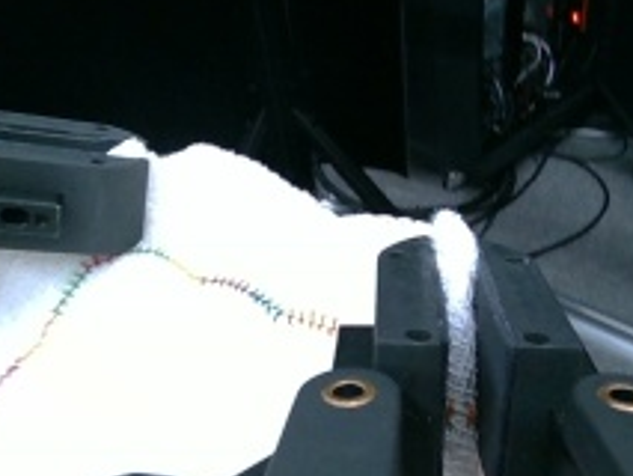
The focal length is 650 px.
The spot at column 10, row 343 appears at a camera distance of 145 millimetres.
Seen from the camera, the spot at column 408, row 31 lies at a depth of 1385 millimetres.
The distance from the spot at column 447, row 19 to the spot at column 28, row 346 is 1344 millimetres.
